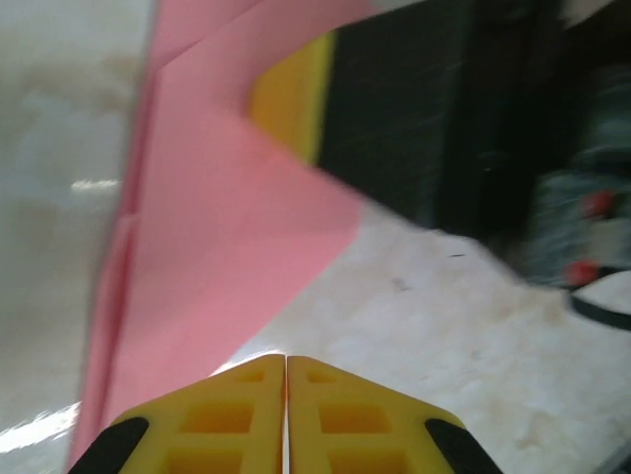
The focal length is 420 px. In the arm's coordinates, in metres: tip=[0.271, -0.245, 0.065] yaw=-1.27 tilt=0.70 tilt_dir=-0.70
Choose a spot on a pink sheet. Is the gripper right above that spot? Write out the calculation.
Pink sheet: pixel (225, 229)
Where the gripper would land: (190, 310)
Error right in the picture ~ 0.014 m
Error up in the picture ~ 0.027 m
Picture right, in the arm's axes = (cos(yaw), sin(yaw)) = (cos(-1.27), sin(-1.27)) = (0.296, -0.955)
Picture up, in the arm's axes = (-sin(yaw), cos(yaw)) = (0.955, 0.296)
Move = error right * picture right + error up * picture up = 0.014 * (0.296, -0.955) + 0.027 * (0.955, 0.296) = (0.030, -0.005) m
Target = tip + move = (0.271, -0.245) + (0.030, -0.005) = (0.301, -0.250) m
Distance to move = sqrt(0.030**2 + (-0.005)**2) = 0.030 m
Lined up (within 0.02 m)? 0.030 >= 0.02, so no
